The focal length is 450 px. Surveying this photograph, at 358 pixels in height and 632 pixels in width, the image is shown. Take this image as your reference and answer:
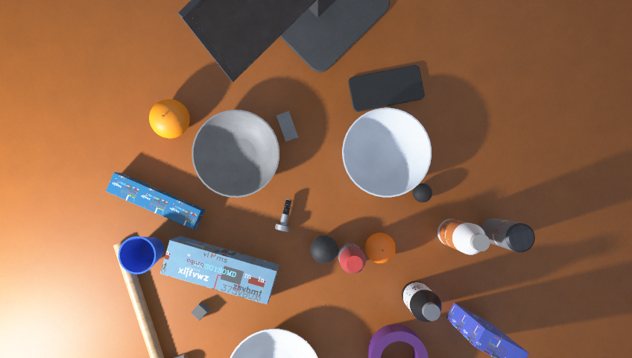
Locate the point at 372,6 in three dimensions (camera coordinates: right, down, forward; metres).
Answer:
(0.117, -0.360, 0.943)

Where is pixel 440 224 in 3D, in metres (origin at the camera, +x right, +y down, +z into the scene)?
(0.260, 0.095, 0.940)

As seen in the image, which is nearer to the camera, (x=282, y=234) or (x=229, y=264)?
(x=229, y=264)

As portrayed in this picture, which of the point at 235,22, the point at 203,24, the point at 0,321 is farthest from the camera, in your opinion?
the point at 0,321

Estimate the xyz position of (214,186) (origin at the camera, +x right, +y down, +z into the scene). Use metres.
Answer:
(-0.205, 0.014, 0.909)

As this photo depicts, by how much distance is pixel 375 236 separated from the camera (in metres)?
0.91

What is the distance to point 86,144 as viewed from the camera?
0.95 meters

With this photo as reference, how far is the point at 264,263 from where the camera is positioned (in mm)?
911

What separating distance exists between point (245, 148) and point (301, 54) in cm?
22.8

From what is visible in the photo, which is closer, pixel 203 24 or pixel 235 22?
pixel 203 24

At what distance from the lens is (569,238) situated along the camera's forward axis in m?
0.95

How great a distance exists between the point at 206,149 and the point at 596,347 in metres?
0.91

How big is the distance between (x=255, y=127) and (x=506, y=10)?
0.58 meters

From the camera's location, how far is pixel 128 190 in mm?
908

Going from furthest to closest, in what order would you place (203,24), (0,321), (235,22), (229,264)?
1. (0,321)
2. (229,264)
3. (235,22)
4. (203,24)

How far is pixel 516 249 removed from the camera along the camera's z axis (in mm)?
813

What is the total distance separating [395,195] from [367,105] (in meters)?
0.20

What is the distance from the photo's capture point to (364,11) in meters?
0.94

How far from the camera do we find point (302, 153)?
3.111 ft

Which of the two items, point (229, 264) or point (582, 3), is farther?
point (582, 3)

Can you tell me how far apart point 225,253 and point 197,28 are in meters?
0.49

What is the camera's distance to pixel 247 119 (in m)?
0.92

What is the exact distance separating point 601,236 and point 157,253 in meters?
0.91
